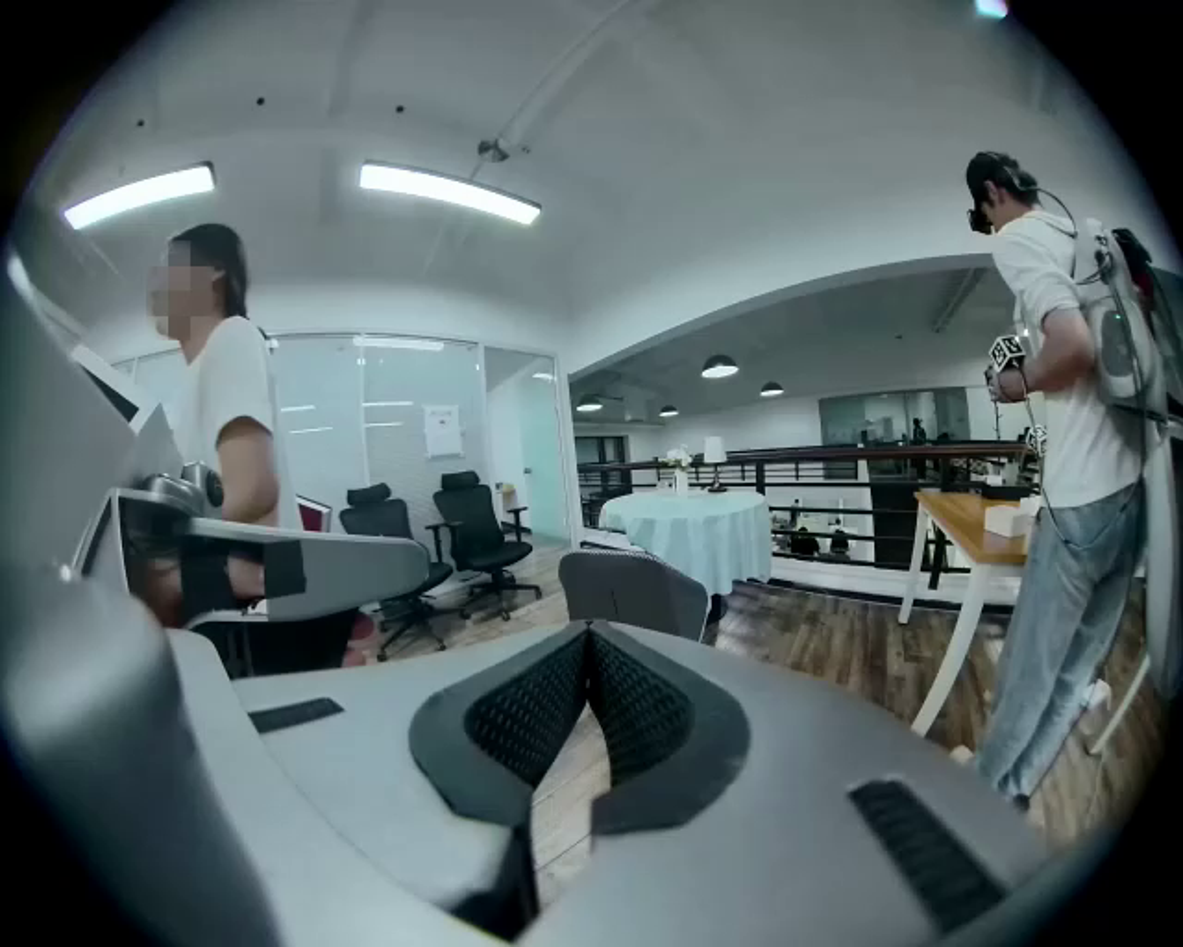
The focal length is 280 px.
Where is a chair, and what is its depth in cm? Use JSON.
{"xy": [633, 590], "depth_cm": 67.7}
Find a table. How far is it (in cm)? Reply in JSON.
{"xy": [697, 526], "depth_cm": 122.5}
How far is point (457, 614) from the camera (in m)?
1.881
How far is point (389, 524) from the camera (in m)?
1.796
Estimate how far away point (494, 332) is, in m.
2.591
